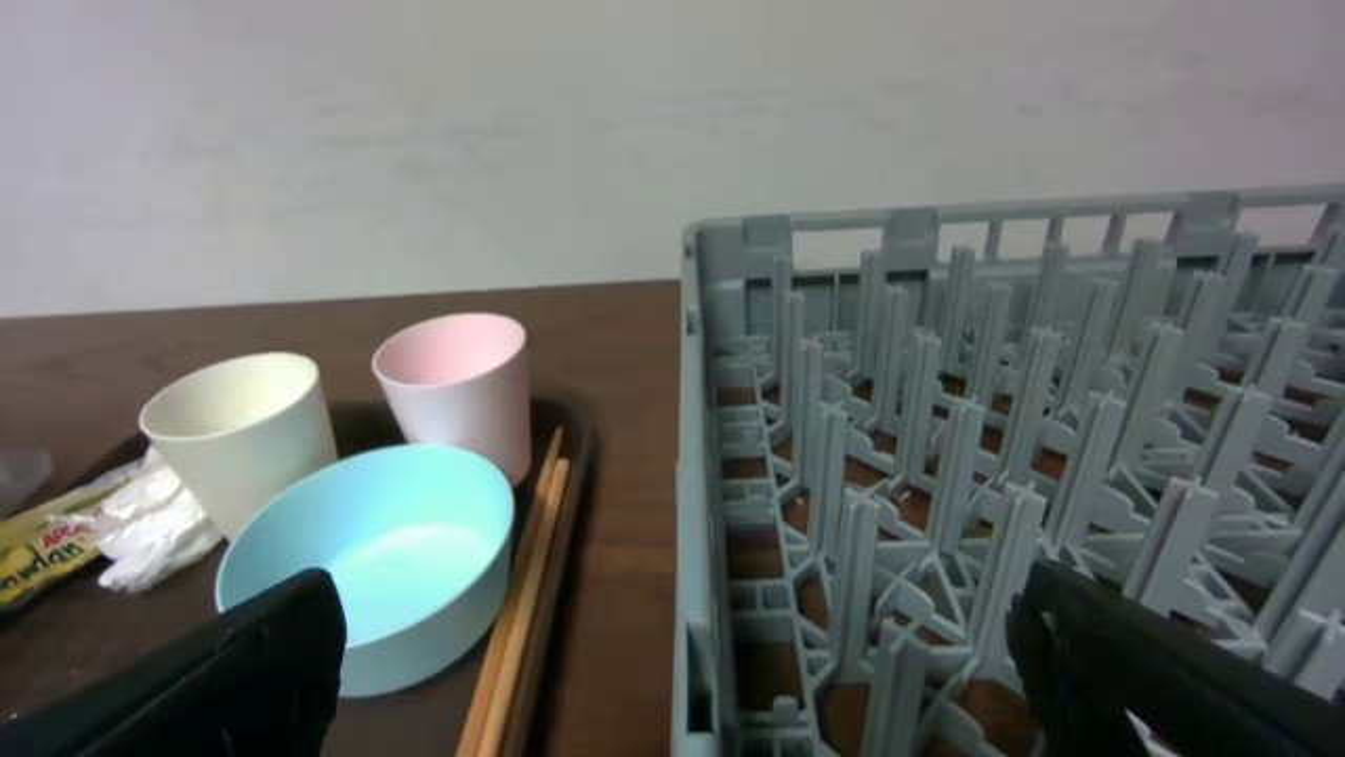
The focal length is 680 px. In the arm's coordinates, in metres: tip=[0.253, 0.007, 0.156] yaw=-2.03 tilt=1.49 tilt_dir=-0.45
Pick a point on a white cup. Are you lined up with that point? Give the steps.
White cup: at (255, 438)
Where the gripper would land if lowered straight down: below the picture
Offset right in the picture ≈ -0.191 m
Offset up in the picture ≈ 0.180 m
Picture right, in the arm's axes = (cos(yaw), sin(yaw)) = (cos(-2.03), sin(-2.03)) = (-0.443, -0.896)
Picture up, in the arm's axes = (-sin(yaw), cos(yaw)) = (0.896, -0.443)
Move = offset right × picture right + offset up × picture up = -0.191 × (-0.443, -0.896) + 0.180 × (0.896, -0.443) = (0.246, 0.091) m
Target = tip + move = (0.253, 0.007) + (0.246, 0.091) = (0.499, 0.098) m
Distance to move = √(0.246² + 0.091²) = 0.262 m
Lined up (within 0.02 m)? 0.262 ≥ 0.02, so no
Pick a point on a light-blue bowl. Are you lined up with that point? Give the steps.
Light-blue bowl: at (394, 518)
Where the gripper would land if lowered straight down: below the picture
Offset right in the picture ≈ -0.148 m
Offset up in the picture ≈ 0.191 m
Picture right, in the arm's axes = (cos(yaw), sin(yaw)) = (cos(-2.03), sin(-2.03)) = (-0.443, -0.896)
Picture up, in the arm's axes = (-sin(yaw), cos(yaw)) = (0.896, -0.443)
Move = offset right × picture right + offset up × picture up = -0.148 × (-0.443, -0.896) + 0.191 × (0.896, -0.443) = (0.237, 0.048) m
Target = tip + move = (0.253, 0.007) + (0.237, 0.048) = (0.490, 0.055) m
Distance to move = √(0.237² + 0.048²) = 0.242 m
Lined up (within 0.02 m)? 0.242 ≥ 0.02, so no
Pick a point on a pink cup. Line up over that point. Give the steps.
Pink cup: at (465, 421)
Where the gripper would land if lowered straight down: below the picture
Offset right in the picture ≈ -0.108 m
Offset up in the picture ≈ 0.212 m
Picture right, in the arm's axes = (cos(yaw), sin(yaw)) = (cos(-2.03), sin(-2.03)) = (-0.443, -0.896)
Picture up, in the arm's axes = (-sin(yaw), cos(yaw)) = (0.896, -0.443)
Move = offset right × picture right + offset up × picture up = -0.108 × (-0.443, -0.896) + 0.212 × (0.896, -0.443) = (0.238, 0.003) m
Target = tip + move = (0.253, 0.007) + (0.238, 0.003) = (0.491, 0.010) m
Distance to move = √(0.238² + 0.003²) = 0.238 m
Already lined up (within 0.02 m)? 0.238 ≥ 0.02, so no
